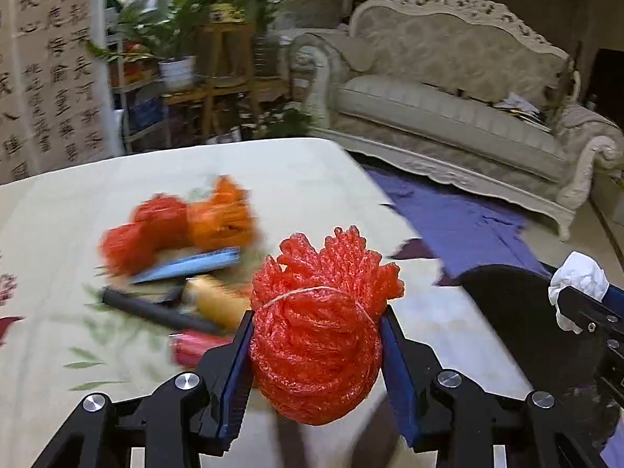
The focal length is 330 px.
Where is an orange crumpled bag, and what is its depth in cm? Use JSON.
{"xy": [223, 216], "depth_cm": 23.0}
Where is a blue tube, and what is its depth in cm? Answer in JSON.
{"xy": [191, 264], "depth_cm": 21.3}
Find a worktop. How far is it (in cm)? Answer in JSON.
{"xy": [48, 227], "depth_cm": 25.7}
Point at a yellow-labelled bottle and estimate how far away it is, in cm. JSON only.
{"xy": [215, 304], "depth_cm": 19.2}
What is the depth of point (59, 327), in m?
0.17
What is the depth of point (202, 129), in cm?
127.4
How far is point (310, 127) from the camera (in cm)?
171.9
